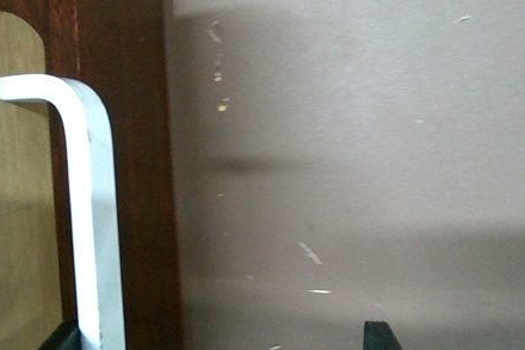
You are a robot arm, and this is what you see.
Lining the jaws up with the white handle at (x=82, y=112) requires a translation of 0.04 m to the left and 0.08 m up.
